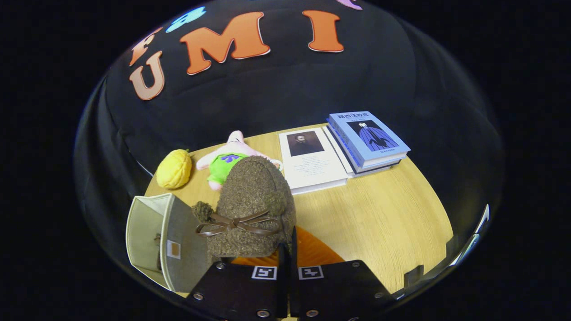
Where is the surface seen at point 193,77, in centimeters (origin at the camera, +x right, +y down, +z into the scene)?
(-40.1, -41.8, 45.2)

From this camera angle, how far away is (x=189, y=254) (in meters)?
0.186

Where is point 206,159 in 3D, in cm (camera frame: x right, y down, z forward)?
(-23.7, -0.7, 39.9)

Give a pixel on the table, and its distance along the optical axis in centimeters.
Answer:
[384, 223], 27.2 centimeters

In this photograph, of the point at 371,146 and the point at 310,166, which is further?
the point at 310,166

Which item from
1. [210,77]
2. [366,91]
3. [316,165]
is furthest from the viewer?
[366,91]

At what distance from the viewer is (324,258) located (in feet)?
0.260

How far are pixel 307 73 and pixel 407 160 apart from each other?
0.537 meters

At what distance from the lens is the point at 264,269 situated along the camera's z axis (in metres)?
0.061

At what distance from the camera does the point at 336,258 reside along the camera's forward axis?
77 millimetres

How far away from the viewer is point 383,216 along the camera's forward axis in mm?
286

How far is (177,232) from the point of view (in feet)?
0.619

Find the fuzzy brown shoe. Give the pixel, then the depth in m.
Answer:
(252, 201), 0.127 m

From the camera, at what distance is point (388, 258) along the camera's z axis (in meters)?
0.199

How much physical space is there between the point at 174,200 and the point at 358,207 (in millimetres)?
417

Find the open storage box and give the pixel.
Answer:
[149,233]

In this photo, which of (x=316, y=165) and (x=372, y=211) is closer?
(x=372, y=211)

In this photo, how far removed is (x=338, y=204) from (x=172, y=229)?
1.244 feet

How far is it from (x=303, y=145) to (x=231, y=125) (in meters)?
0.388

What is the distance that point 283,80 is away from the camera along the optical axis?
527 millimetres
